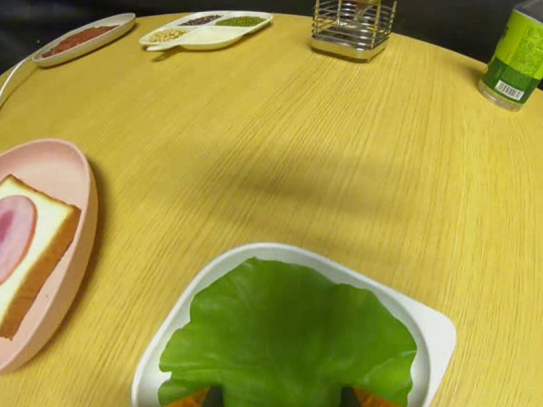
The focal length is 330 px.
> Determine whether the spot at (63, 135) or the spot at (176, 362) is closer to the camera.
the spot at (176, 362)
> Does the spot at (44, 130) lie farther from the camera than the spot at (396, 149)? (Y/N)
Y
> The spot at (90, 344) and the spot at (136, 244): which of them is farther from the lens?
the spot at (136, 244)
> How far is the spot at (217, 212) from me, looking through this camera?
21.7 cm
